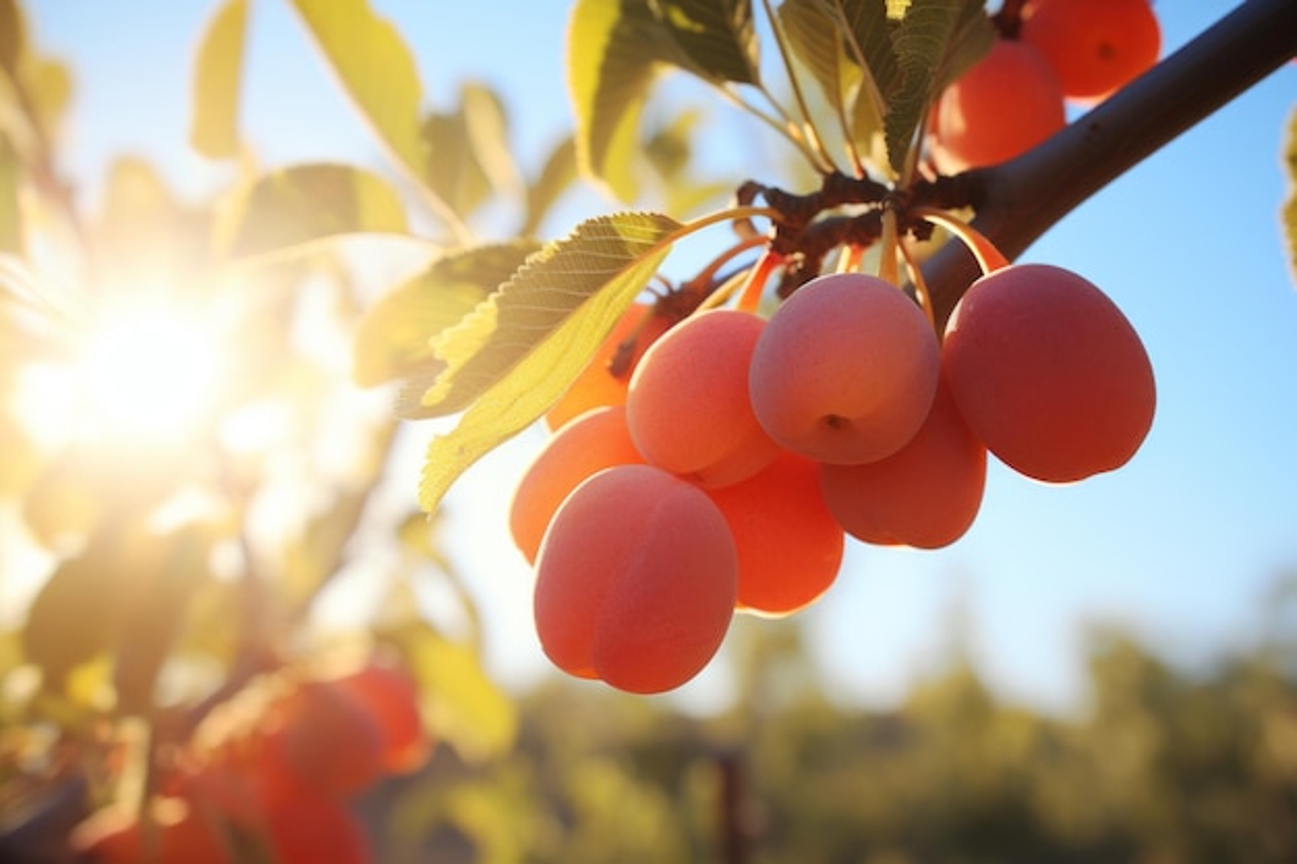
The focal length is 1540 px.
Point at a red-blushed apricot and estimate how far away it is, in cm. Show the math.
Location: (635, 581)
Opposite edges: (620, 688), (653, 467)
Apparent size = sqrt((653 - 620)^2 + (688 - 467)^2) = 223 px
Real size: about 4.3 cm
Depth = focal length * real size / apparent size = 1540 * 4.3 / 223 = 29.7 cm
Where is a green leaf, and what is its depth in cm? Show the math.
Location: (535, 338)
Opposite edges: (419, 500), (647, 214)
Apparent size = sqrt((647 - 419)^2 + (500 - 214)^2) = 366 px
Real size: about 7.4 cm
Depth = focal length * real size / apparent size = 1540 * 7.4 / 366 = 31.1 cm
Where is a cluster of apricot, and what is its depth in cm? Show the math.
Location: (802, 452)
Opposite edges: (535, 564), (1126, 322)
Apparent size = sqrt((1126 - 535)^2 + (564 - 322)^2) = 639 px
Real size: about 12.3 cm
Depth = focal length * real size / apparent size = 1540 * 12.3 / 639 = 29.6 cm
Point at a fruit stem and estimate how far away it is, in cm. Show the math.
Location: (964, 237)
Opposite edges: (889, 212), (1007, 266)
Apparent size = sqrt((1007 - 889)^2 + (266 - 212)^2) = 130 px
Real size: about 2.7 cm
Depth = focal length * real size / apparent size = 1540 * 2.7 / 130 = 32.0 cm
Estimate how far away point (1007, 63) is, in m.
0.40
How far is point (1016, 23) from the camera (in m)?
0.43
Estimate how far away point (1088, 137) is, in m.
0.33
